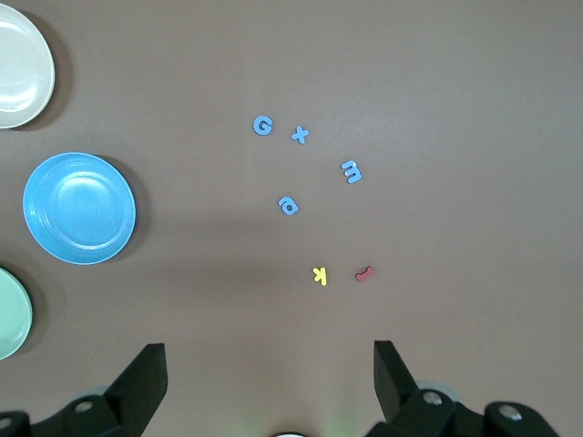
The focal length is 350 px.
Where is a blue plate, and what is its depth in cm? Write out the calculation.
Pixel: (77, 202)
Edge pixels: (37, 167), (120, 250)
Size in pixels = √((120 - 37)² + (250 - 167)²) = 117 px
Actual size ≈ 19.9 cm
Depth = focal length · actual size / size in pixels = 350 · 19.9 / 117 = 59.5 cm
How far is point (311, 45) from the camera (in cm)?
58.6
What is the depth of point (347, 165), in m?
0.615
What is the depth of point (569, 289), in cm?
64.1
